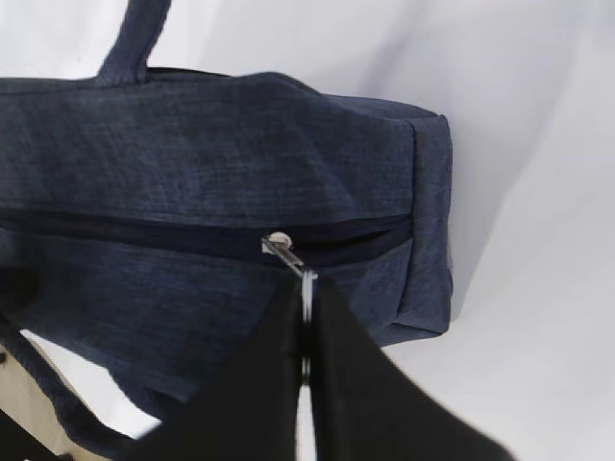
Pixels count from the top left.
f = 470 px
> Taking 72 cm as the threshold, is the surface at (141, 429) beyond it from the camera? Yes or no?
No.
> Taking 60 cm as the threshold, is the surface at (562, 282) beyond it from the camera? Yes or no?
No.
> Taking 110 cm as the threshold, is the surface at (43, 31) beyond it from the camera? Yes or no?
No.
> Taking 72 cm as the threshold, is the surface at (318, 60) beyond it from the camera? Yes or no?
No.
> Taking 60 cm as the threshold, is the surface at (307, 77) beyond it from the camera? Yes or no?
No.
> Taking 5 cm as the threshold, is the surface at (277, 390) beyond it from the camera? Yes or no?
Yes.
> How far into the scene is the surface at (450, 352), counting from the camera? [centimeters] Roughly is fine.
30 cm.
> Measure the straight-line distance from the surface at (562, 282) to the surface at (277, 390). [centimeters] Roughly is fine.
24 cm.
